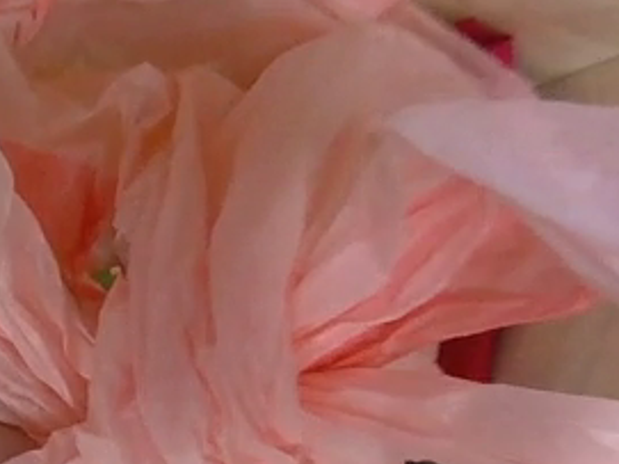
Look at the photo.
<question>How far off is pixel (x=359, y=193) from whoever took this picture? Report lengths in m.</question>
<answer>0.184</answer>
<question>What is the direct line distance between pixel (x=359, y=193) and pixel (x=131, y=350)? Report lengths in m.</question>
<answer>0.050</answer>
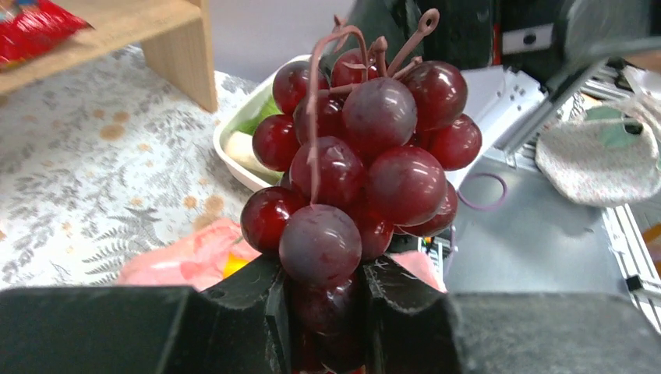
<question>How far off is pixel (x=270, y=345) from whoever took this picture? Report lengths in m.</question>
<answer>0.069</answer>
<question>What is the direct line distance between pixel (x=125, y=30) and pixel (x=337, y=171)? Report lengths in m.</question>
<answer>0.490</answer>
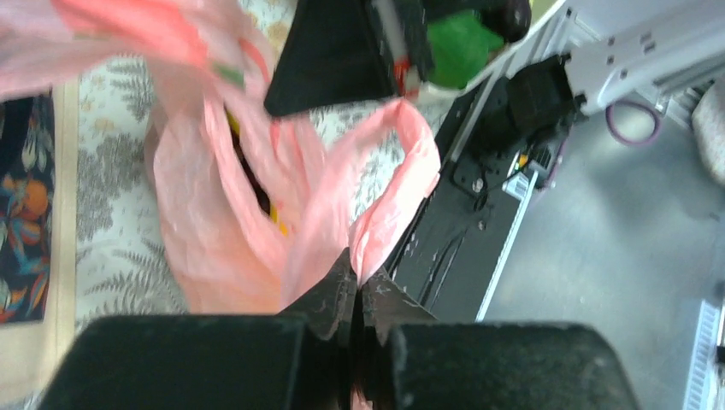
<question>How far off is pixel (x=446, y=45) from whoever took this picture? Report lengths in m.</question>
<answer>0.389</answer>
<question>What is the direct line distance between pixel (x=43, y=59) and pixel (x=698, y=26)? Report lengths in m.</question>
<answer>0.466</answer>
